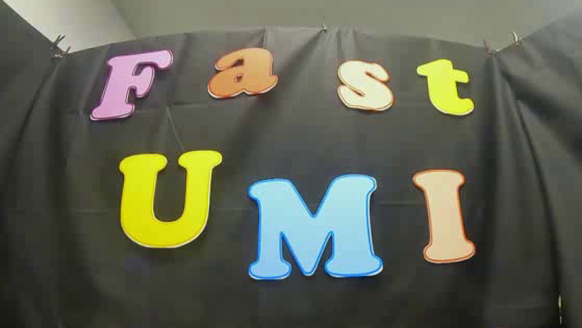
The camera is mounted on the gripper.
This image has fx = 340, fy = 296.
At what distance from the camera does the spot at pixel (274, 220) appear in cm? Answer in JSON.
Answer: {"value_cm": 83.5}
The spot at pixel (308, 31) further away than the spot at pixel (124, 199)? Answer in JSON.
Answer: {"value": true}
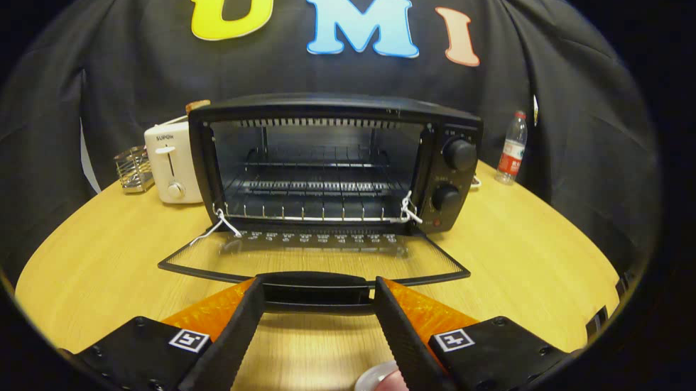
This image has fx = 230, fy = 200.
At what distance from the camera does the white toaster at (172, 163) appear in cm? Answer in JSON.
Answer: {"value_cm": 27.2}
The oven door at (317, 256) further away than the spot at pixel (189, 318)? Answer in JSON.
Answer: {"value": true}
